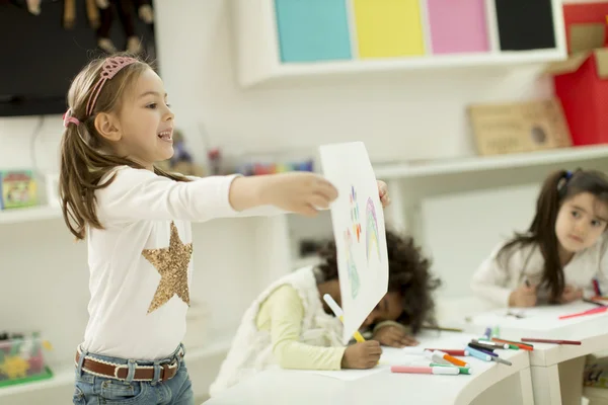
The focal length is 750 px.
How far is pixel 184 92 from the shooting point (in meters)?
2.95

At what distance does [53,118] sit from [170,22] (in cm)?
60

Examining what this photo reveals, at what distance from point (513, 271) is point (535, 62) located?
1.37m

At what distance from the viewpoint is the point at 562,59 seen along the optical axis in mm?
3309

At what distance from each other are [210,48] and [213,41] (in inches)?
1.3

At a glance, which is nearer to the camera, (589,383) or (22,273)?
(589,383)

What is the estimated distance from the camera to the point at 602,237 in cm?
222

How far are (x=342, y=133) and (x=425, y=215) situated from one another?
20.2 inches

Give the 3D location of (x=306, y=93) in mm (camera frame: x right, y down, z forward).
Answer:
(11, -459, 3178)

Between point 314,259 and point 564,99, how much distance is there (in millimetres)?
1559

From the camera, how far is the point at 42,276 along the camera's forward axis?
2715 millimetres

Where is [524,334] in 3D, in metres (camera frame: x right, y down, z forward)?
(0.50, 0.30, 1.71)

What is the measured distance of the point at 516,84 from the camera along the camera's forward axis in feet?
11.8

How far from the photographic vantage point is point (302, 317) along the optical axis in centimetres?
172

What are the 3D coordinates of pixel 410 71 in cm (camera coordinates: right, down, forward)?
(43, -53, 307)

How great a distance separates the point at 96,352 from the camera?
1.32 m

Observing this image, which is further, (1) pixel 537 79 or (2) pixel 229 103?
(1) pixel 537 79

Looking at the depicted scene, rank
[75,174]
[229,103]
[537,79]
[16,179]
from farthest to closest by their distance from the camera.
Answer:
[537,79], [229,103], [16,179], [75,174]

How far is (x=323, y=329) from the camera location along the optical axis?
1.73 meters

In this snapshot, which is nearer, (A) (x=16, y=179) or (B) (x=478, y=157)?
(A) (x=16, y=179)

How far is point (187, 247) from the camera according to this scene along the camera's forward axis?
1408 millimetres

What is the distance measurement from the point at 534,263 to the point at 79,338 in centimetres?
163

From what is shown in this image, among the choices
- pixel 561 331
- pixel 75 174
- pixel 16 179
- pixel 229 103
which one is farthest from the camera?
pixel 229 103
